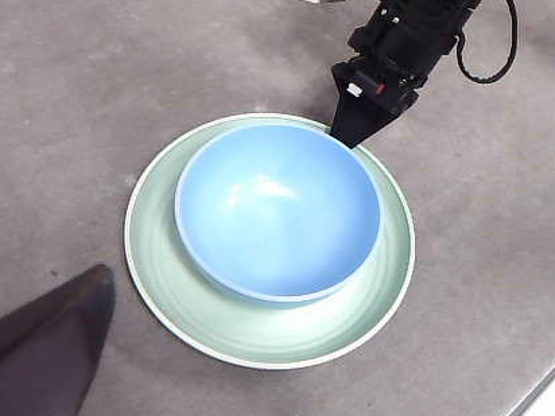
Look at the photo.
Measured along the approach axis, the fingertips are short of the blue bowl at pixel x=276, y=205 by 0.306 m.
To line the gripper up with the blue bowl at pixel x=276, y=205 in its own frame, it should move 0.051 m to the left and 0.142 m down.
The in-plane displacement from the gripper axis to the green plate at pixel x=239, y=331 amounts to 0.067 m to the left and 0.187 m down.
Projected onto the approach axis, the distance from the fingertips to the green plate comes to 0.218 m.
